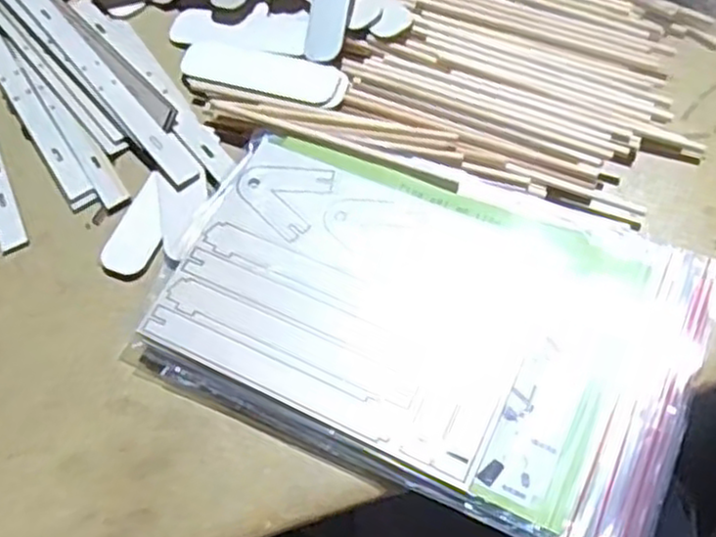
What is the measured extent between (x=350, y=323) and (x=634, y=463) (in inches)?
5.78

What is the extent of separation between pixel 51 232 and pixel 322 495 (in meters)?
0.217

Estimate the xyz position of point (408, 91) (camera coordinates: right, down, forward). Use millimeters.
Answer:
(30, -104, 430)

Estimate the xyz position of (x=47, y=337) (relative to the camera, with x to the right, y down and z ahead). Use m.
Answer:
(-0.166, 0.037, 0.396)

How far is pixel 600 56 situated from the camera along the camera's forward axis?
43.2cm

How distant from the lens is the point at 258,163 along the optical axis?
0.413 metres

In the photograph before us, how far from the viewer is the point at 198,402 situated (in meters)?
0.371

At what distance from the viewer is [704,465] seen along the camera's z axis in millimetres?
855

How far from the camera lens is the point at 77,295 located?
40.3 centimetres

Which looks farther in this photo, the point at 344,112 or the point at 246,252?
the point at 344,112

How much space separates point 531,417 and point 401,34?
0.242 metres

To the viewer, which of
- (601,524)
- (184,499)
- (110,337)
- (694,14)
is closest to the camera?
(601,524)

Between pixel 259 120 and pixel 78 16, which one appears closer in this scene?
pixel 259 120

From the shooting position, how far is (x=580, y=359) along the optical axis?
352mm

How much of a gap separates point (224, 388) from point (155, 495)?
59mm

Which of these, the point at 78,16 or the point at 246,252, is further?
the point at 78,16

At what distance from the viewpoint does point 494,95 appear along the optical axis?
1.392ft

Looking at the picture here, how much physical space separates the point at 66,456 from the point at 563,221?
28.1 centimetres

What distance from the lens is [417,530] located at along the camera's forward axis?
2.141ft

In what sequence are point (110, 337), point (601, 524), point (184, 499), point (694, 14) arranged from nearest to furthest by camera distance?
point (601, 524), point (184, 499), point (110, 337), point (694, 14)

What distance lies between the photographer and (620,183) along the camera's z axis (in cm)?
40.8

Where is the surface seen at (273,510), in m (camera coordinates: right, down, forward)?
(-0.040, 0.114, 0.348)

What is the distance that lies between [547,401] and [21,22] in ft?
1.334
